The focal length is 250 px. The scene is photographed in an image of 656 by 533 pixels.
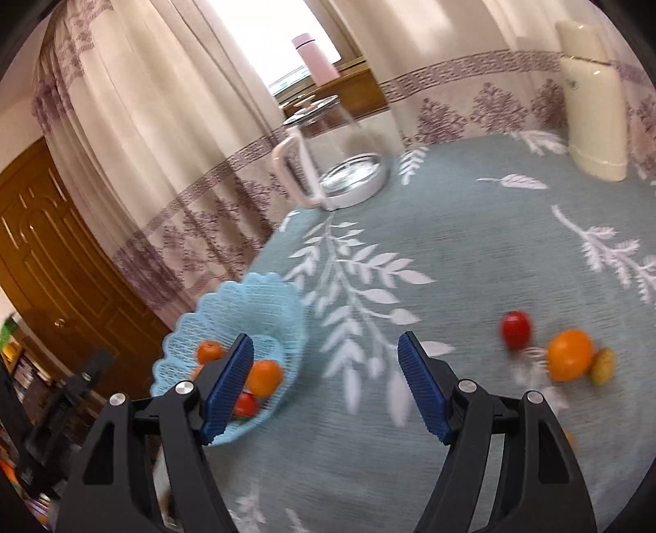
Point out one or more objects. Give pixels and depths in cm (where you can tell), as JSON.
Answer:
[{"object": "red tomato", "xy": [515, 328], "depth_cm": 14.6}, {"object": "small yellowish fruit", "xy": [602, 365]}, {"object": "basket", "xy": [230, 323], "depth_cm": 32.1}]

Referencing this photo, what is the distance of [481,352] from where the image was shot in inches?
6.61

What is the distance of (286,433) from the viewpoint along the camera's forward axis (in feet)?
0.63

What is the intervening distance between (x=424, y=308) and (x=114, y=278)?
1.85m

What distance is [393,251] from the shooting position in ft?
0.99

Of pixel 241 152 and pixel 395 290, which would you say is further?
pixel 241 152

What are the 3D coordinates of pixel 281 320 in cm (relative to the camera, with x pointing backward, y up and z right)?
(-29.3, -5.9, -5.3)

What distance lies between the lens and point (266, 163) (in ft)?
2.06

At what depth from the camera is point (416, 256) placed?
277 mm

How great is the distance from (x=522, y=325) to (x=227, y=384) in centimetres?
19.3

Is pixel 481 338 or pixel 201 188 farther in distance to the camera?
pixel 201 188

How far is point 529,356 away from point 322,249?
30.2 centimetres

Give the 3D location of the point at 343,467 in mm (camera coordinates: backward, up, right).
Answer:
(-150, -152, 13)

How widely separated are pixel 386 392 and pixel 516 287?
153 mm

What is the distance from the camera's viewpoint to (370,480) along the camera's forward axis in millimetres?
134

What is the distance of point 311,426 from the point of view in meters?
0.19

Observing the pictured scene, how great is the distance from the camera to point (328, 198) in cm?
44.6

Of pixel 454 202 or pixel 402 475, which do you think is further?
pixel 454 202
